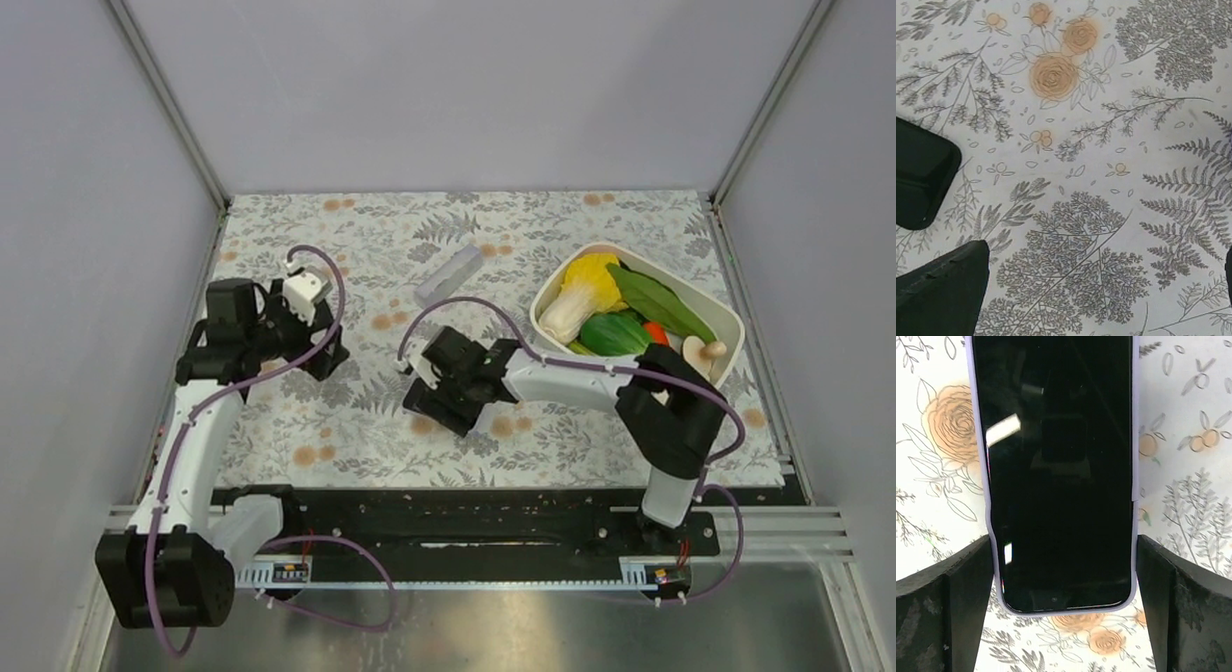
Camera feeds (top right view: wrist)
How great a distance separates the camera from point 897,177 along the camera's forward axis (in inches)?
12.97

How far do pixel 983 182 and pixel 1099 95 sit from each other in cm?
11.6

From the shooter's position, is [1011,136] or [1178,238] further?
[1011,136]

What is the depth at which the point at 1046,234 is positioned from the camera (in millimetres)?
317

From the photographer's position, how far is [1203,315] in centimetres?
29.2

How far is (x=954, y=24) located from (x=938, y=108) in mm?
73

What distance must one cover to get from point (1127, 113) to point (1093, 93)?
0.032m

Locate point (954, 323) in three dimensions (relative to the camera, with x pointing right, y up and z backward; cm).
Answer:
(-3.1, -4.5, -11.8)

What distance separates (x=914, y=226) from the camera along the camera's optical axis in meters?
0.321

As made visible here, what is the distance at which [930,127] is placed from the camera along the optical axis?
34.5 centimetres

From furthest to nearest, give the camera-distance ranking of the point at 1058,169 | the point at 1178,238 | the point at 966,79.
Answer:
the point at 966,79 > the point at 1058,169 > the point at 1178,238

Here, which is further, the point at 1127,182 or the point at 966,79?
the point at 966,79

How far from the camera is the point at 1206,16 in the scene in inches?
13.18

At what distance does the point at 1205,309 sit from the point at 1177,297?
0.023m

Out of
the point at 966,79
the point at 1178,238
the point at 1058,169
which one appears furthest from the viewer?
the point at 966,79

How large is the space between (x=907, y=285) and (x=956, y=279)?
0.066ft

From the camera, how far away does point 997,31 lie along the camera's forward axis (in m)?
0.353

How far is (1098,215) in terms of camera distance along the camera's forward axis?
1.035 ft

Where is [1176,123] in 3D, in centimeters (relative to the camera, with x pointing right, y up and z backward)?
(9.0, 3.6, -32.1)

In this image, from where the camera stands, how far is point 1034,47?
0.347 metres

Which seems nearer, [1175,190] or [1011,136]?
[1175,190]

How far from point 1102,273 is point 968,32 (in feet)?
0.745

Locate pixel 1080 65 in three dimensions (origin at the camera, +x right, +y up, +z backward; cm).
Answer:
(1.4, 8.4, -34.0)
